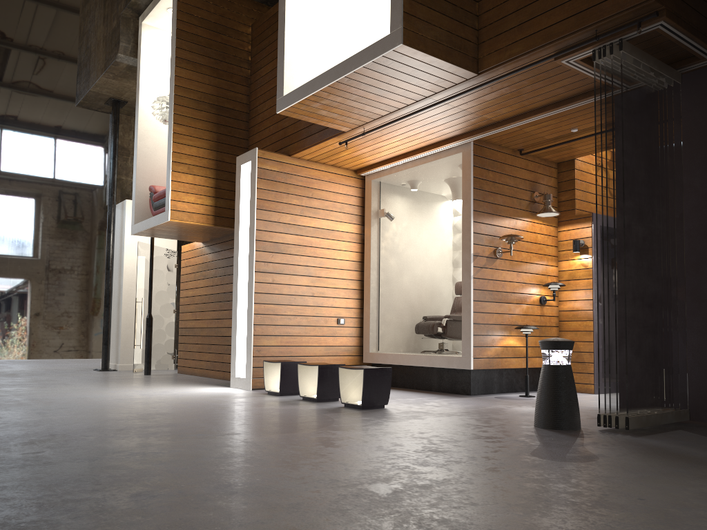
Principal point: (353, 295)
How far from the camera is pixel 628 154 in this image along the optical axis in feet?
15.3

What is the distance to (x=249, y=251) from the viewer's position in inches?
308

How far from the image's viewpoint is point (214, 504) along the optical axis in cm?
246

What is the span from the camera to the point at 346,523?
2.23 m

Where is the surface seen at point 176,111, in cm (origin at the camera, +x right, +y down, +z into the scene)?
(-244, -254, 842)

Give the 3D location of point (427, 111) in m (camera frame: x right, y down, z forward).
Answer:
(0.78, -1.94, 6.45)

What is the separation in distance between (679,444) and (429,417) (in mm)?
1932

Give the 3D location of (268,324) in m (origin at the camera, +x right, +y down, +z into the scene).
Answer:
(-1.08, 0.36, 7.81)

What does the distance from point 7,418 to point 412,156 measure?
5377 millimetres

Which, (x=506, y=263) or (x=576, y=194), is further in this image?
(x=576, y=194)

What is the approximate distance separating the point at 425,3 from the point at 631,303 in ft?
9.79

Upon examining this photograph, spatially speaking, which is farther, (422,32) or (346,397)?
(346,397)

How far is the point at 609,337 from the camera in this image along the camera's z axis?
4647 mm

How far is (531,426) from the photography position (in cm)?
477

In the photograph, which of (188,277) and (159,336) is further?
(159,336)

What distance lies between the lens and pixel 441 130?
7.03 meters

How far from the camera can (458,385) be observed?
294 inches

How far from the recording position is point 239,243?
8.05m

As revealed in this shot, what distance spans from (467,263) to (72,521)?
5635 mm

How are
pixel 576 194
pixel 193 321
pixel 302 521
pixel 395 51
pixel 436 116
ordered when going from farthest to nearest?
pixel 193 321, pixel 576 194, pixel 436 116, pixel 395 51, pixel 302 521

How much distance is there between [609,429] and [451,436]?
1.35 metres

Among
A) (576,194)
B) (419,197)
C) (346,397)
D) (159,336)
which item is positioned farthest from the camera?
(159,336)

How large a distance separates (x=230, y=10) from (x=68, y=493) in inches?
321
